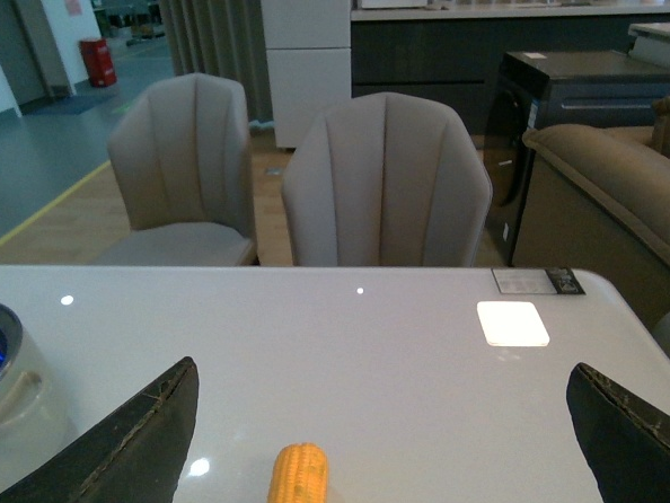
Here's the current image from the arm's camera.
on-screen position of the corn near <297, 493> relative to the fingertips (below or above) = below
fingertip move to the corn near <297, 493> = 0.049 meters left, 0.272 meters down and 0.155 meters forward
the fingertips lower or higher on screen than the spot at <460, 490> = higher
